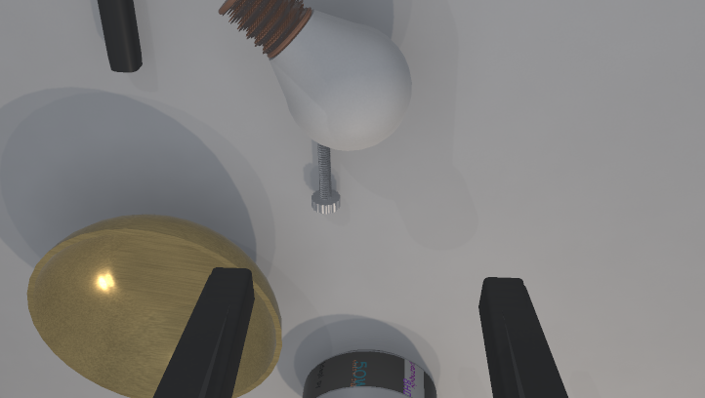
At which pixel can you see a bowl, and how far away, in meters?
[142,300], 0.365 meters

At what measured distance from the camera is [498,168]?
299 millimetres

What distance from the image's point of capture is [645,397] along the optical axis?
0.391 metres

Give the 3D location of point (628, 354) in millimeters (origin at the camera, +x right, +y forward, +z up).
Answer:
(164, 369, -92)

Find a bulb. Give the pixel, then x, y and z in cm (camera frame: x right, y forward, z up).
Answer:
(324, 65), at (-1.0, 22.7, 4.9)

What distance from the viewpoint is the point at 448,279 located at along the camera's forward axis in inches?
13.54

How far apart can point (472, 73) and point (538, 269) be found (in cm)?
12.3

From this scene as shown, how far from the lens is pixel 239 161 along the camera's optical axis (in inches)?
12.12

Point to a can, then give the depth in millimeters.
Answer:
(368,388), 355 millimeters

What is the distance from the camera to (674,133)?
0.281 metres

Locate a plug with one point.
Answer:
(117, 13)

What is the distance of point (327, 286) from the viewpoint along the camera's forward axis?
1.160 feet

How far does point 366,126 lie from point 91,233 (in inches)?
5.55

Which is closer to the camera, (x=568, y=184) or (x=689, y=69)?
(x=689, y=69)

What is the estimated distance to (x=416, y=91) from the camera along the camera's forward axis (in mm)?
279

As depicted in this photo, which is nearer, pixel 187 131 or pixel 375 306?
pixel 187 131

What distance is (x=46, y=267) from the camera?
0.308 meters

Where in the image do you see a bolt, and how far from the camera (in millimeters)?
[325,193], 303 millimeters

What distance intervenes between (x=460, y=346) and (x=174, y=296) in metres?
0.171

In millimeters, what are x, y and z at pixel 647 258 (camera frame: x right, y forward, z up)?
(155, 326, -32)

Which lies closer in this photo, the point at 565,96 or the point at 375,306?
the point at 565,96

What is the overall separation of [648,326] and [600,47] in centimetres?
17.8
